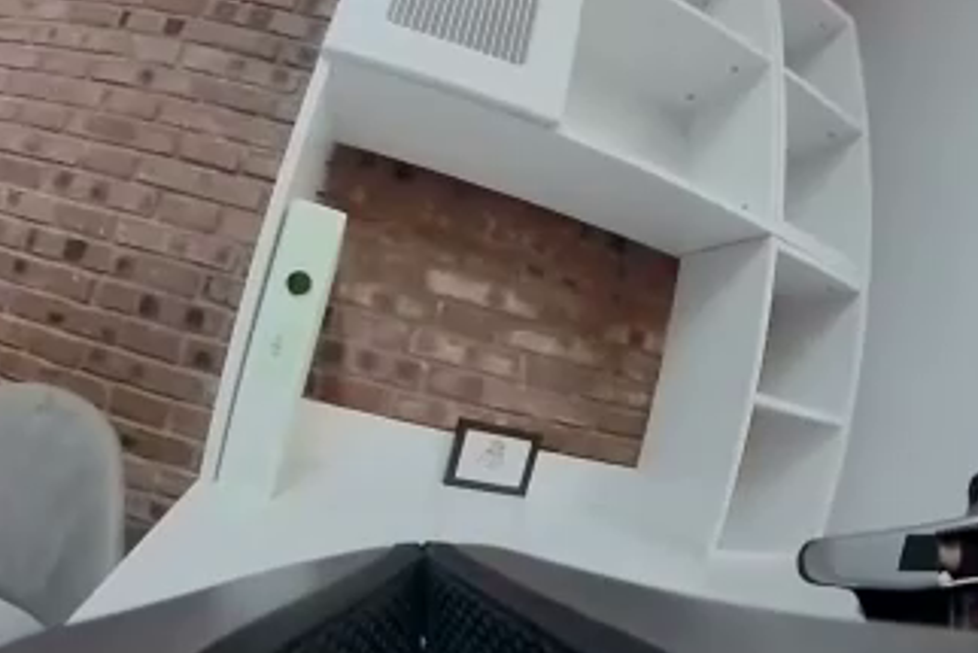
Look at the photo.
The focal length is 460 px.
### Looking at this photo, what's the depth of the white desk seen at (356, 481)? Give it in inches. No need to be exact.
24 in.

